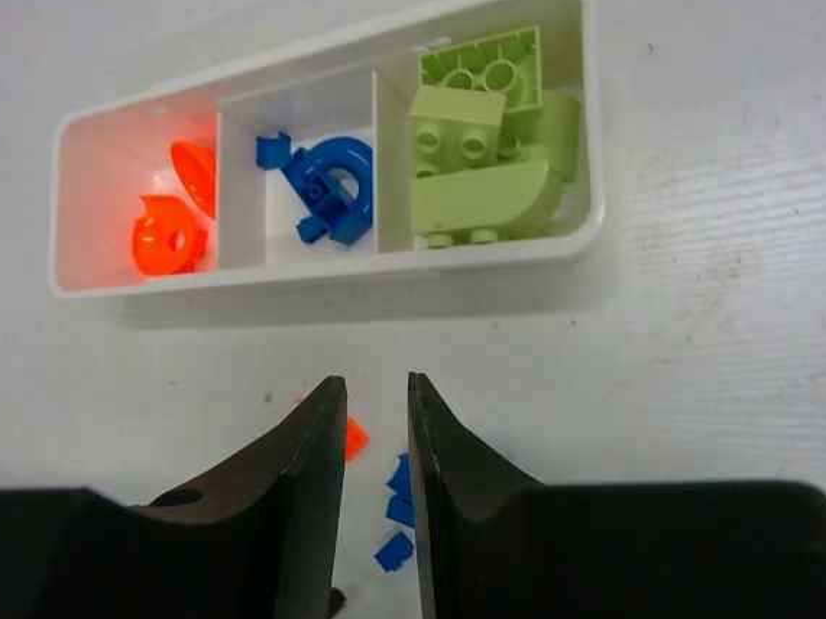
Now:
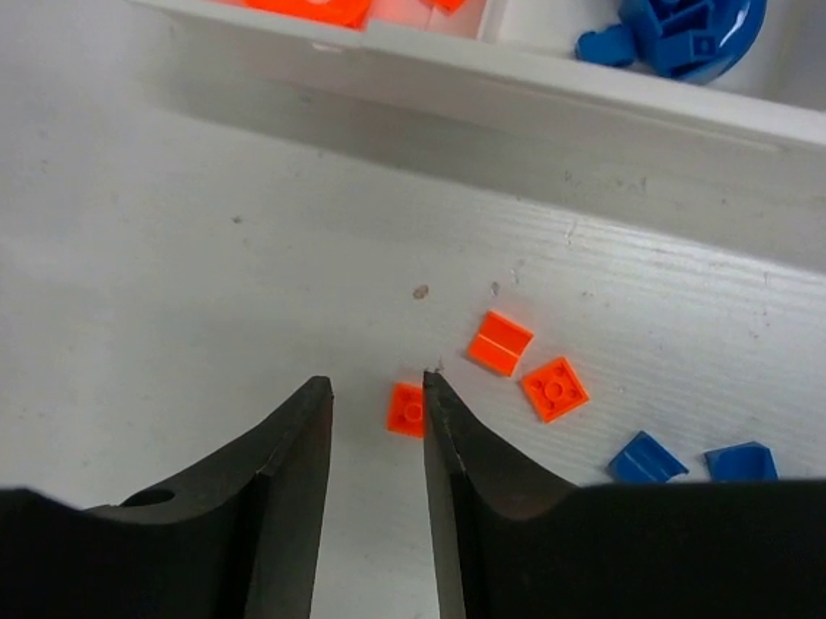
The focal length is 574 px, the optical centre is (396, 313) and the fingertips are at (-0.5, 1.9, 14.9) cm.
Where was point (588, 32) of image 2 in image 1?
[302, 220]
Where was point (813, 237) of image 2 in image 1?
[468, 295]
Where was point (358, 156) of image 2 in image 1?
[223, 327]
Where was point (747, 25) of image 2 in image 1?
[361, 194]
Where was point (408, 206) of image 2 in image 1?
[252, 347]
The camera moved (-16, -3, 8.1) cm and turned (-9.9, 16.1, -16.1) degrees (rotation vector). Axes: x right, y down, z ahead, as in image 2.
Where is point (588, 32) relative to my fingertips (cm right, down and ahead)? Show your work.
Same point in image 1: (302, 220)
Lens distortion: small
Corrected for the turn = (302, 220) rotated by (9.9, -16.1, 16.1) degrees = (166, 51)
Shift in x = 166 - 588 = -422 px
Pixels from centre = 166 - 396 = -230 px
Depth = (focal length · move right - pixels from centre · move ahead) / shift = (574 · (-16) - (-230) · 8.1) / (-422) = (-9184 - (-1863)) / (-422) = -7321 / (-422) = 17.3 cm
Right of the camera = (x - centre x) · depth / focal length = (588 - 396) · 17.3 / 574 = 5.8 cm
Down from the camera = (y - centre y) · depth / focal length = (32 - 313) · 17.3 / 574 = -8.5 cm
Offset = (right, down, depth) - fingertips = (5.8, -8.5, 17.3) - (-0.5, 1.9, 14.9) = (6.3, -10.4, 2.4) cm
Would the fingertips close on that exact spot? no
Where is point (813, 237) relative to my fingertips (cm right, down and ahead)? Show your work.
Same point in image 1: (468, 295)
Lens distortion: small
Corrected for the turn = (468, 295) rotated by (9.9, -16.1, 16.1) degrees = (324, 193)
Shift in x = 324 - 813 = -489 px
Pixels from centre = 324 - 396 = -72 px
Depth = (focal length · move right - pixels from centre · move ahead) / shift = (574 · (-16) - (-72) · 8.1) / (-489) = (-9184 - (-583.2)) / (-489) = -8600.8 / (-489) = 17.6 cm
Right of the camera ≈ 13.0 cm
Down from the camera ≈ -2.4 cm
Offset = (right, down, depth) - fingertips = (13.0, -2.4, 17.6) - (-0.5, 1.9, 14.9) = (13.5, -4.3, 2.7) cm
Would the fingertips close on that exact spot? no
